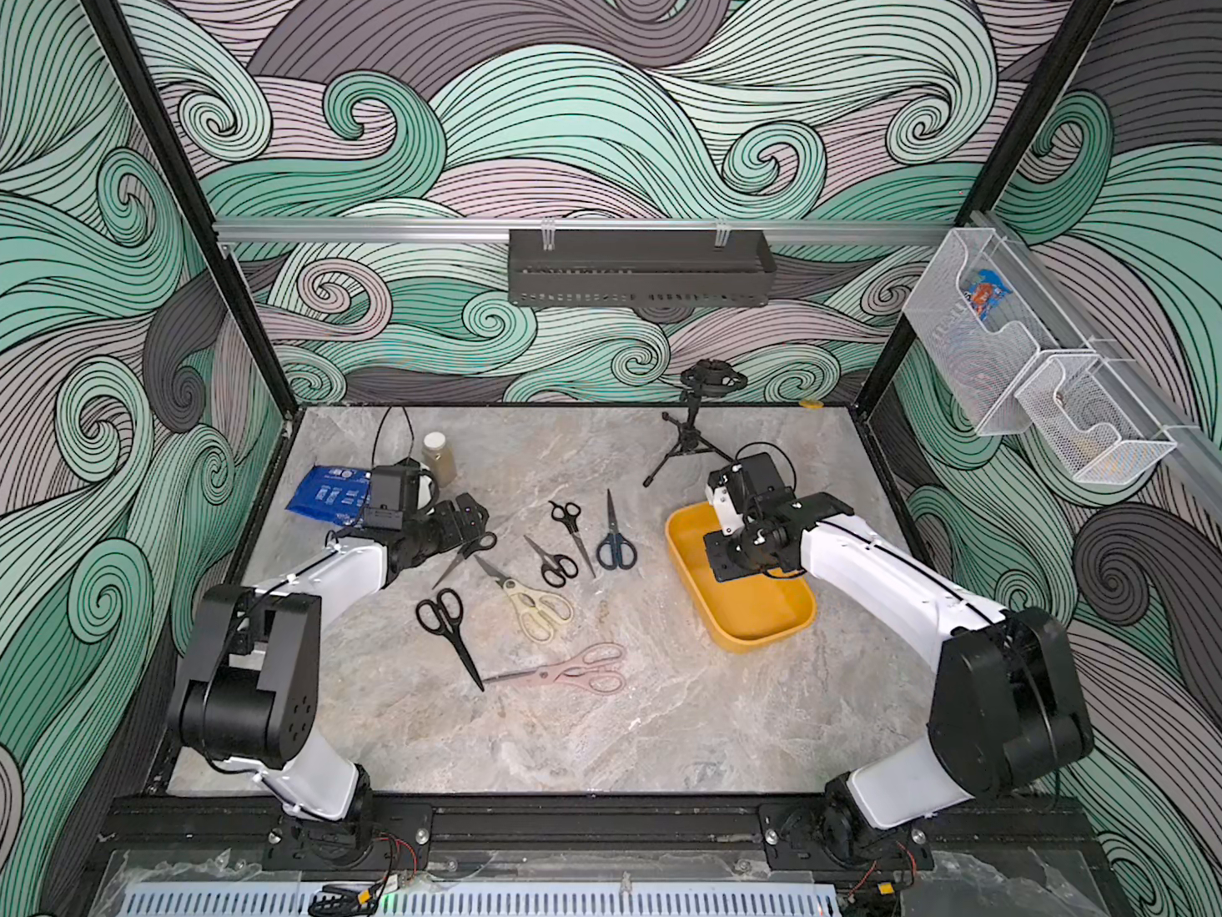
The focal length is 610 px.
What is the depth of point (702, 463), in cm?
114.3
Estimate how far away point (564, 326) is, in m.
1.139
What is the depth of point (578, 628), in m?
0.931
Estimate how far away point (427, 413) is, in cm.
123.8
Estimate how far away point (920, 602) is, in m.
0.499
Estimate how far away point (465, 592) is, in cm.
96.9
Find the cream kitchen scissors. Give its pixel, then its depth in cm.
(536, 612), 93.8 cm
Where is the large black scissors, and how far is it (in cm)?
(443, 616), 94.0 cm
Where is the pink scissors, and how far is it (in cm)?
(587, 669), 88.5 cm
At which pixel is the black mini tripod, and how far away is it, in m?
(709, 376), 0.886 m
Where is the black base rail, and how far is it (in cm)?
(212, 827), 76.0 cm
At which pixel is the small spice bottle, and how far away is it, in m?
(440, 459), 1.048 m
